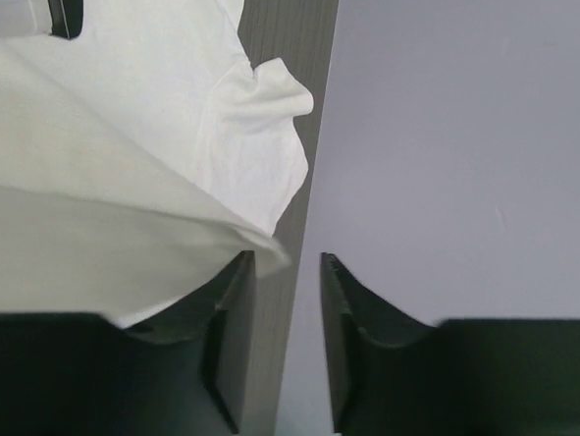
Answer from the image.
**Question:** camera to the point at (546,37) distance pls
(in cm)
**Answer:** 36.4 cm

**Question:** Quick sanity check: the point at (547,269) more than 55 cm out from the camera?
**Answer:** No

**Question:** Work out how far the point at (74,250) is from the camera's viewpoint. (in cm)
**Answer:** 19.1 cm

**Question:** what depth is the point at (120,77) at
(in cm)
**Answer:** 21.7 cm

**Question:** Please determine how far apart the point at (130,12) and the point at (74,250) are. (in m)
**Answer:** 0.137 m

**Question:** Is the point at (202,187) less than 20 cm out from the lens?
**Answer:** No

